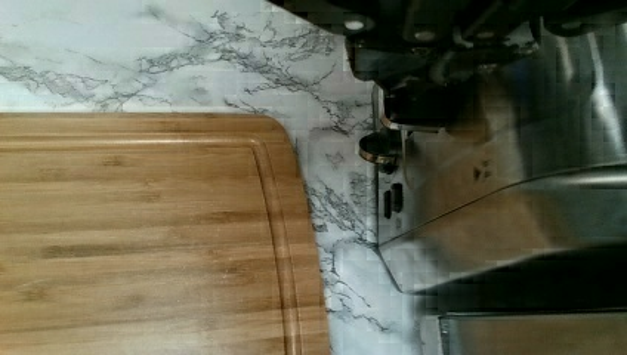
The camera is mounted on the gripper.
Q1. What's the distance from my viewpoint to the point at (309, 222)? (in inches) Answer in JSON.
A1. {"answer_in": 11}

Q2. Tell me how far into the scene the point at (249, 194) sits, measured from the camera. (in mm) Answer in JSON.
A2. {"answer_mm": 283}

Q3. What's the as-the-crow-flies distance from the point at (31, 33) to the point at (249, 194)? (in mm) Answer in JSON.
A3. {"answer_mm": 187}

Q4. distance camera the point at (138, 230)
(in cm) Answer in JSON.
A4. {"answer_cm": 26}

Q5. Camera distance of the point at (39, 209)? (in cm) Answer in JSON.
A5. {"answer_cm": 26}

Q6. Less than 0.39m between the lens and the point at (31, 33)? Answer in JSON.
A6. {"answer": true}

